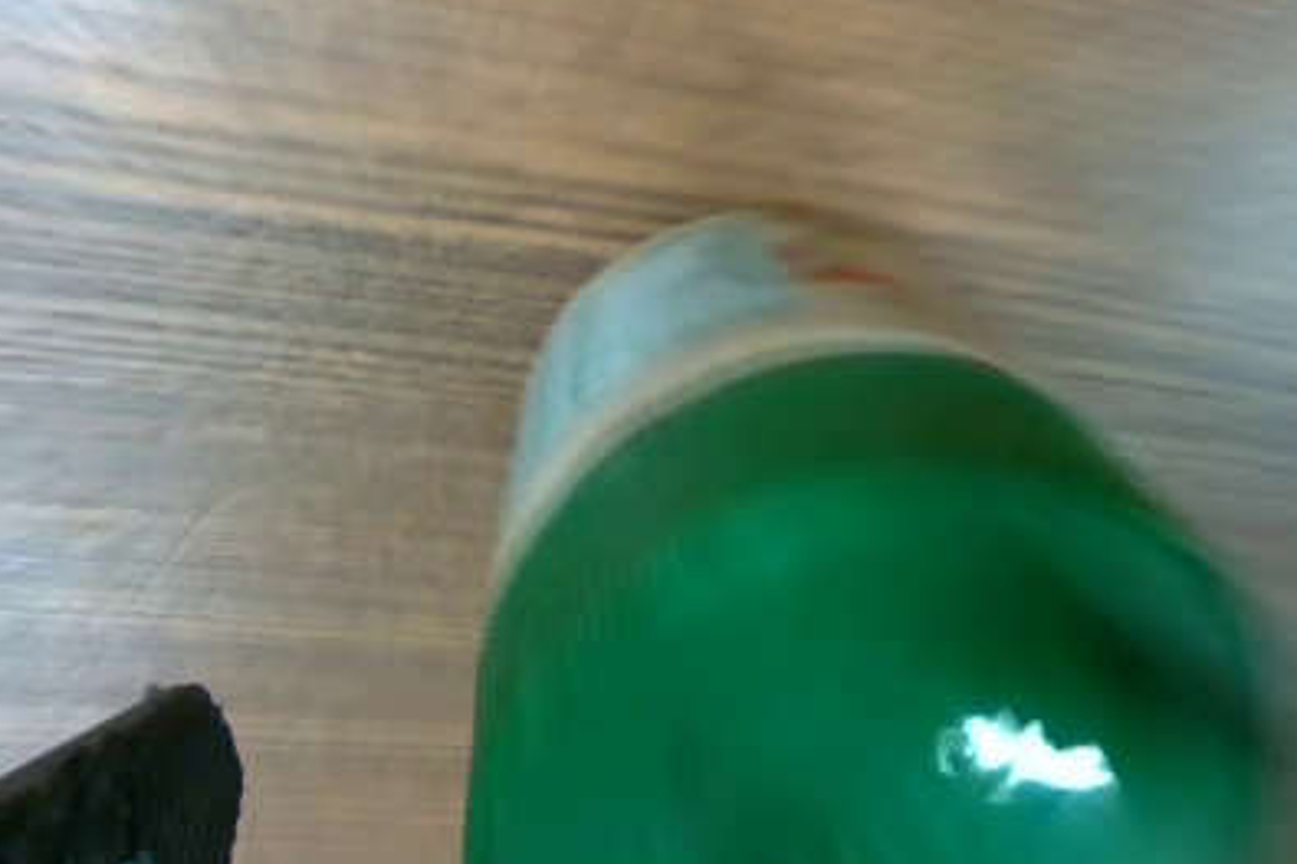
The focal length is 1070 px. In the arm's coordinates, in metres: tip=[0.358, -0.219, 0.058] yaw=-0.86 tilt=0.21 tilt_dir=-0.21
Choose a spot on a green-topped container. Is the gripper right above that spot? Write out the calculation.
Green-topped container: at (855, 645)
Where the gripper would land: (706, 438)
Offset right in the picture ≈ 0.002 m
Offset up in the picture ≈ 0.022 m (measured in the arm's xy plane; from this camera angle, the point appears below the landing spot)
Picture right, in the arm's axes = (cos(yaw), sin(yaw)) = (cos(-0.86), sin(-0.86)) = (0.652, -0.758)
Picture up, in the arm's axes = (-sin(yaw), cos(yaw)) = (0.758, 0.652)
Move = offset right · picture right + offset up · picture up = 0.002 · (0.652, -0.758) + 0.022 · (0.758, 0.652) = (0.018, 0.013) m
Target = tip + move = (0.358, -0.219) + (0.018, 0.013) = (0.376, -0.206) m
Length of the move = √(0.018² + 0.013²) = 0.022 m
Lined up (within 0.02 m)? 0.022 ≥ 0.02, so no
